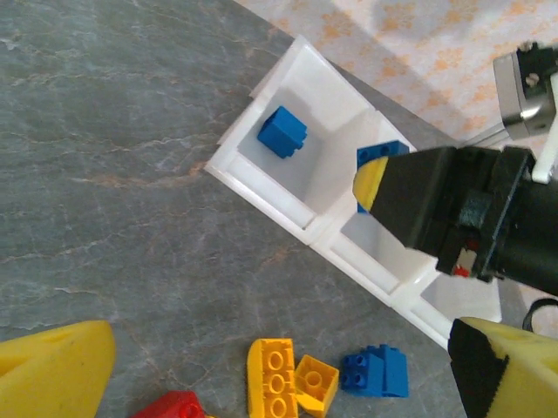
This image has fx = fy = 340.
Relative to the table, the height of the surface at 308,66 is 0.063 m.
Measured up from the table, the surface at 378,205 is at 0.140 m.
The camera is 0.253 m above the table.
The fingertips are 0.173 m off the table.
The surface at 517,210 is 0.204 m above the table.
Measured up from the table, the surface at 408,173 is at 0.164 m.
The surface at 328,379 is 0.024 m above the table.
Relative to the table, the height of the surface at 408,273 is 0.054 m.
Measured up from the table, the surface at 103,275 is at 0.000 m.
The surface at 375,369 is 0.032 m above the table.
